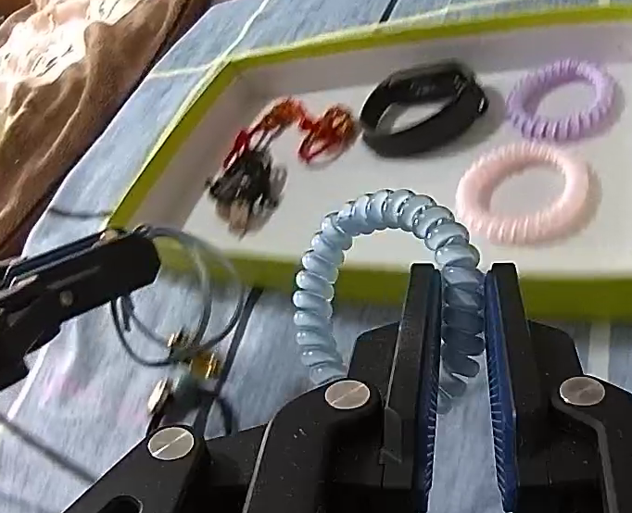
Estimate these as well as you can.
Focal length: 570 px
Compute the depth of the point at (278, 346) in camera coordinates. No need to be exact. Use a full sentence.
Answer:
The range from the camera to the point at (278, 346) is 0.24 meters.
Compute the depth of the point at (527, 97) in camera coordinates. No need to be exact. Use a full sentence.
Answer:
The range from the camera to the point at (527, 97) is 0.25 meters.
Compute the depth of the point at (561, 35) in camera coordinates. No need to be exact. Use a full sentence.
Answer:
The range from the camera to the point at (561, 35) is 0.25 meters.
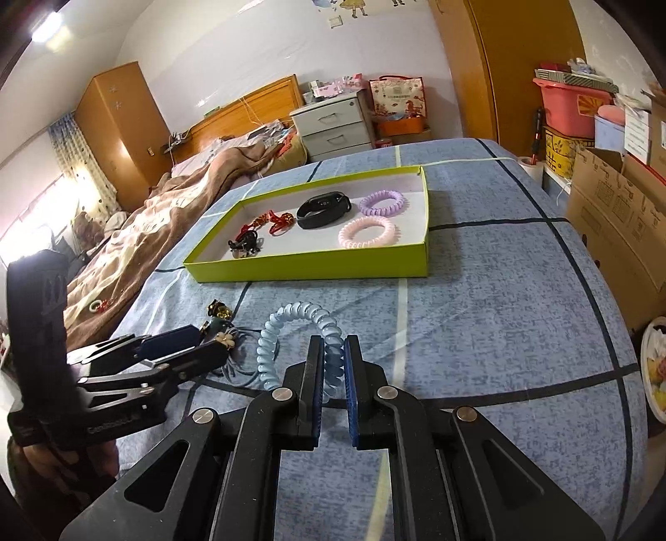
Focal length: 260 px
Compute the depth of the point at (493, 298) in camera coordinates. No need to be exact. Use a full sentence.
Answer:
The range from the camera to the point at (493, 298) is 0.15 meters.
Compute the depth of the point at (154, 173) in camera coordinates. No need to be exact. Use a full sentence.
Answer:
The range from the camera to the point at (154, 173) is 1.81 meters.
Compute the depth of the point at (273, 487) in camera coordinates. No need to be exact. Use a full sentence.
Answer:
The range from the camera to the point at (273, 487) is 0.05 meters.
